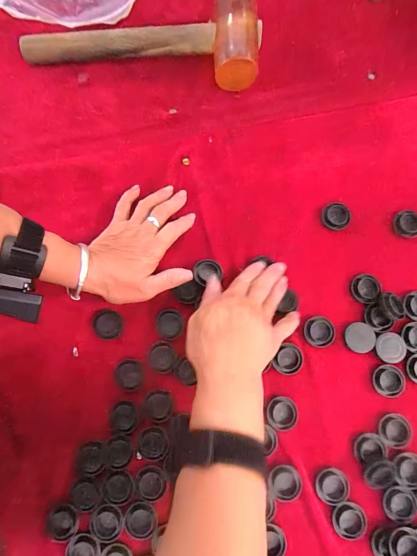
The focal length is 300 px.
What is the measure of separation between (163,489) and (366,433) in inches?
8.63

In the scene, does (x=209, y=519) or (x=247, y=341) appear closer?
(x=209, y=519)

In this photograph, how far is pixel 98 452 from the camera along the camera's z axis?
0.29 meters

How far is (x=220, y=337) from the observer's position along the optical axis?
0.836 ft

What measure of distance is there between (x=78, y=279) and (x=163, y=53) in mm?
308

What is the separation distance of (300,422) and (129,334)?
8.17 inches

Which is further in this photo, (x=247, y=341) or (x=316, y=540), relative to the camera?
(x=316, y=540)

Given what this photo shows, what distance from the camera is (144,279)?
308 millimetres

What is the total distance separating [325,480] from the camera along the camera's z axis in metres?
0.31

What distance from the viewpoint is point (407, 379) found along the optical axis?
1.117ft

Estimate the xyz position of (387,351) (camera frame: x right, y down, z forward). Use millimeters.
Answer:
(193, 81, 342)

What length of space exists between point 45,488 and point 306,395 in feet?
0.94

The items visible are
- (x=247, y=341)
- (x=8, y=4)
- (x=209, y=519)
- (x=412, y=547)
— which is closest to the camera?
(x=209, y=519)

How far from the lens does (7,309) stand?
26.9 cm

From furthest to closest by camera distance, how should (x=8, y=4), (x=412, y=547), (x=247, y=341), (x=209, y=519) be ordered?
(x=8, y=4), (x=412, y=547), (x=247, y=341), (x=209, y=519)

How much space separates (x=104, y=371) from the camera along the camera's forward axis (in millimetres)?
314

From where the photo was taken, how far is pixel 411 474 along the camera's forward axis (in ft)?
1.04

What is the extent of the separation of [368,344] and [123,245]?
28.9 centimetres

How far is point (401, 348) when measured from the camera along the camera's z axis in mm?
343

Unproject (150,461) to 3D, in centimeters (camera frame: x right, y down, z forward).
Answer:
(-6.1, 19.0, 29.7)

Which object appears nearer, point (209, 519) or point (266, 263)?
point (209, 519)

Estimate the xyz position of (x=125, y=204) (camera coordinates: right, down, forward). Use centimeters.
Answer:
(-9.9, -8.5, 34.5)

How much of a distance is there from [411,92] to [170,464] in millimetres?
539
